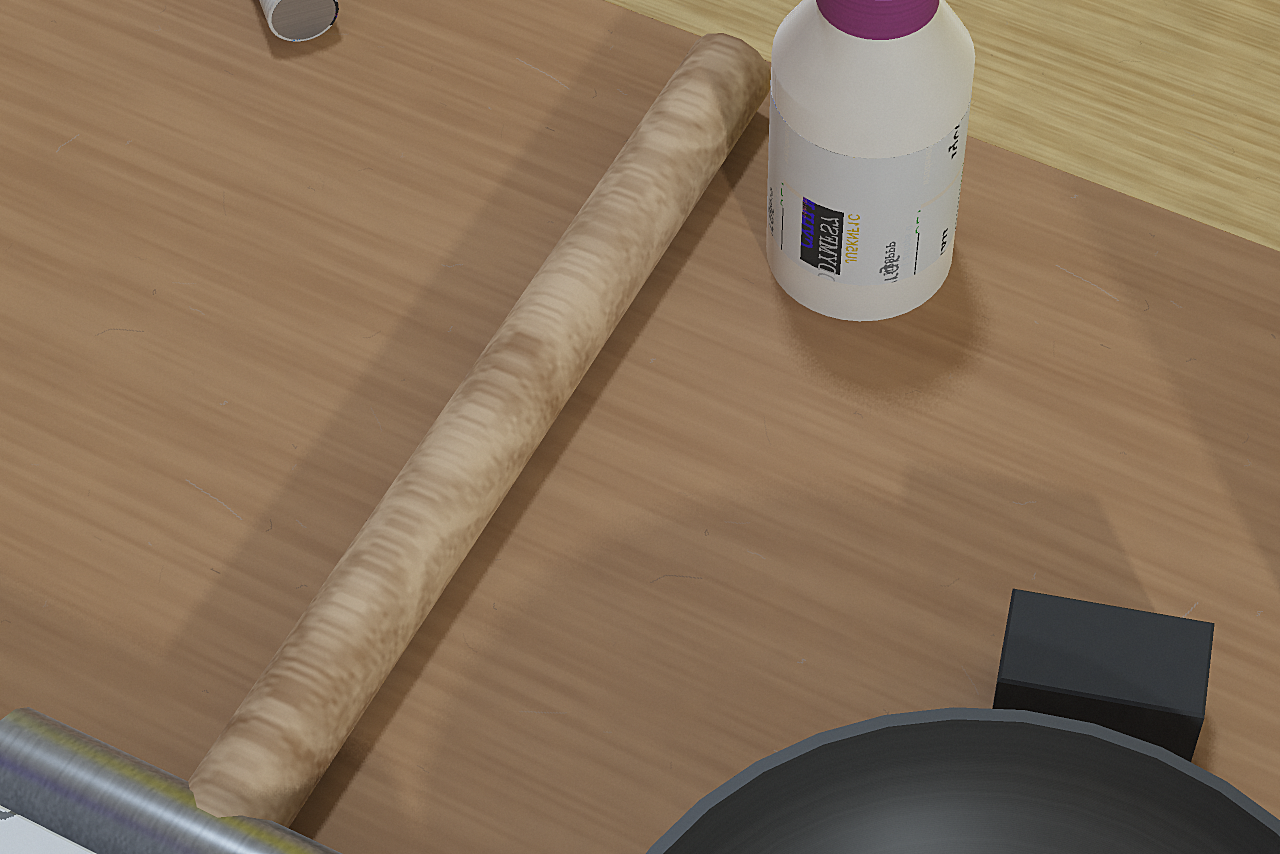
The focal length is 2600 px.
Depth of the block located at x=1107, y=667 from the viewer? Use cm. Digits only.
59.0

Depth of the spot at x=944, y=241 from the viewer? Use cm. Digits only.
68.0

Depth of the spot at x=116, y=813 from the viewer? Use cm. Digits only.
57.8

